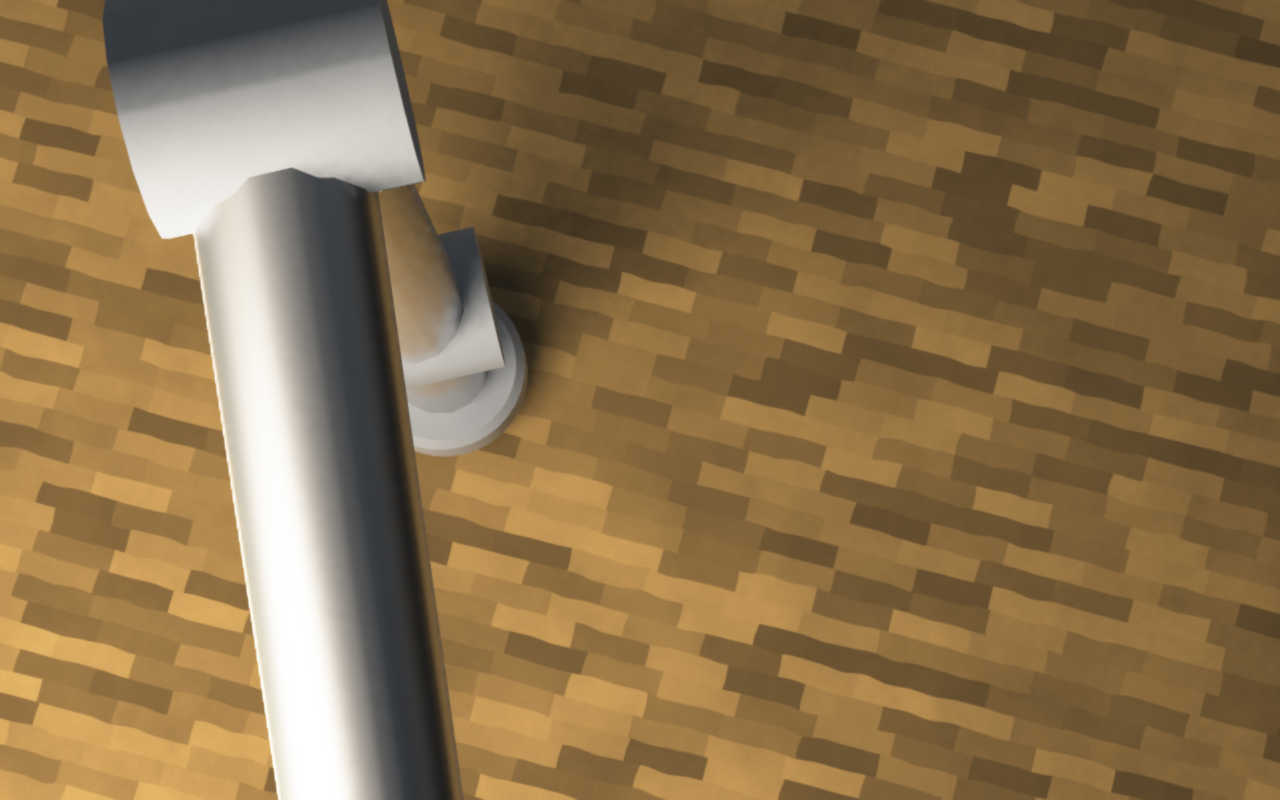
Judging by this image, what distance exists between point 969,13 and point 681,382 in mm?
234

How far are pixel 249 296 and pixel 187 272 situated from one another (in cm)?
62.8

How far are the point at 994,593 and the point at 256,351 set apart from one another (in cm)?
65.3

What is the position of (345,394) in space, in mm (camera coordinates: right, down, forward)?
(-72, -1, 603)

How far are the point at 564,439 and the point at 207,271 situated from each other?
0.601m

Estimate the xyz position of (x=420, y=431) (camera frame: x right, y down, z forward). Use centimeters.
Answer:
(-10.3, 1.5, 116.6)

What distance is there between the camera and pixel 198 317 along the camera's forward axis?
3.970 feet

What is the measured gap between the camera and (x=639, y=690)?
118.4 cm

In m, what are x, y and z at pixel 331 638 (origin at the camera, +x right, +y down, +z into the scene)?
(-0.076, 0.058, 0.608)

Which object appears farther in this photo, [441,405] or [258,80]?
[441,405]

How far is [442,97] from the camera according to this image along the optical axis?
1225 mm

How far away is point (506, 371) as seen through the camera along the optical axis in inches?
46.08

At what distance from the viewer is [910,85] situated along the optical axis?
1225 millimetres

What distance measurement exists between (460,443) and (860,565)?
201 mm

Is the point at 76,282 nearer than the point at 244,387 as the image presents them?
No

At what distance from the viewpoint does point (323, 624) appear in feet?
1.993

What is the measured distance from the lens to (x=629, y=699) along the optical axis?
1.183 metres

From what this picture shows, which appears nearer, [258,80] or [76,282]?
[258,80]

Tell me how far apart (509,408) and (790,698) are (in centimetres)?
19.2

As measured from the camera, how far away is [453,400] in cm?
113.8

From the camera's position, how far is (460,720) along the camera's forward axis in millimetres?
1182
